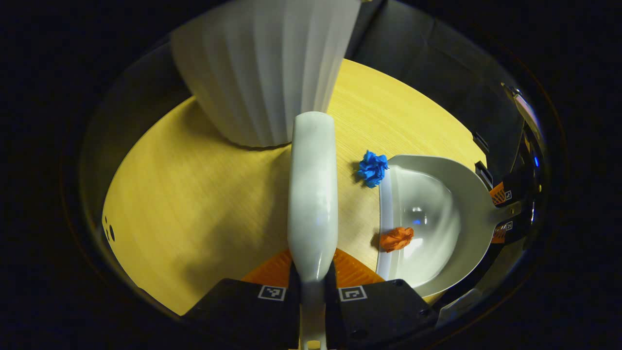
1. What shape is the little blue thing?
It's an irregular, crumpled ball.
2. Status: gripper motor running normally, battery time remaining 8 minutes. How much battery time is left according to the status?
8 minutes
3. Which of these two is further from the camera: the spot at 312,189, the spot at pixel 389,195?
spot at pixel 389,195
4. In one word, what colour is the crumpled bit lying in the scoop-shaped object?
Orange
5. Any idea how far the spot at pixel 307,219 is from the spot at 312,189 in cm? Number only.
2.2
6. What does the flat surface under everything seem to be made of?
It looks like it's made of wood.
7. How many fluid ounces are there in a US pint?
16 fluid ounces
